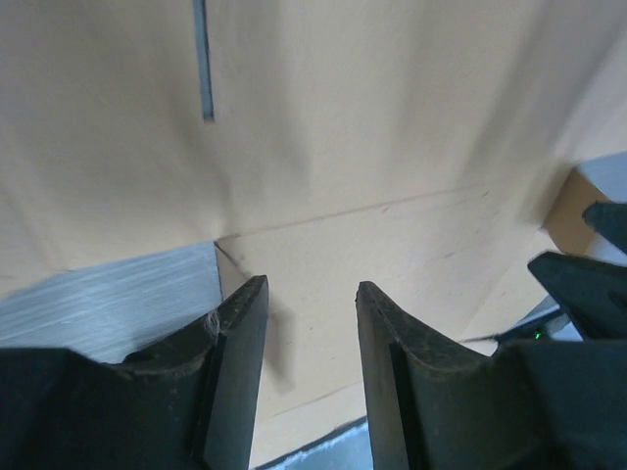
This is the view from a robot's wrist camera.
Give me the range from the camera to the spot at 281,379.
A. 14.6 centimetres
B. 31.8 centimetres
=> B
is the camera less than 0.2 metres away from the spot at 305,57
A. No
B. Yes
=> B
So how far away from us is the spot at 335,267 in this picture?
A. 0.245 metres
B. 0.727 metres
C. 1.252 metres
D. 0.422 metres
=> A
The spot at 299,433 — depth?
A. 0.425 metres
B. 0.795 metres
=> A
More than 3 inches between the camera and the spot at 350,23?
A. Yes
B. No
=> A
